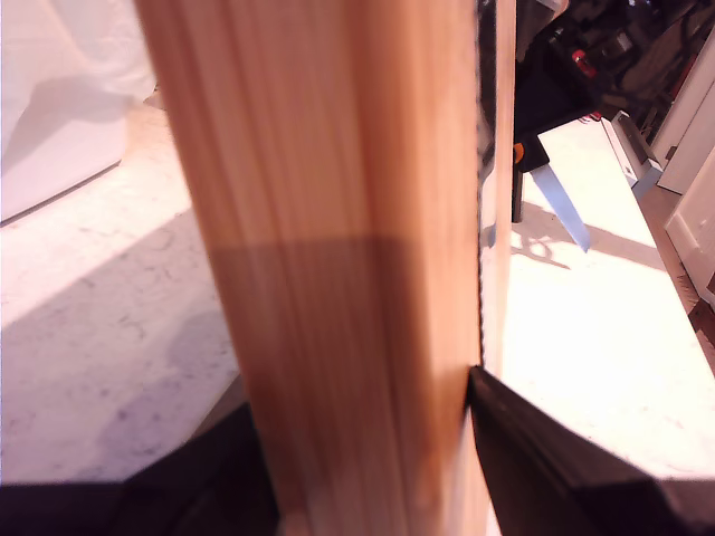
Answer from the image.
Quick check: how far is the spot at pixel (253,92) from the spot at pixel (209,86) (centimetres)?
about 0.5 cm
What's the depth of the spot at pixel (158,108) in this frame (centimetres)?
about 49.8 cm
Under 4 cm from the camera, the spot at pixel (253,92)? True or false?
false
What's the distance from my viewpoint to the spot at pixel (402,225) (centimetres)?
about 7.0 cm
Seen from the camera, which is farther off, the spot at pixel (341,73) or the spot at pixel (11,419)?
the spot at pixel (11,419)
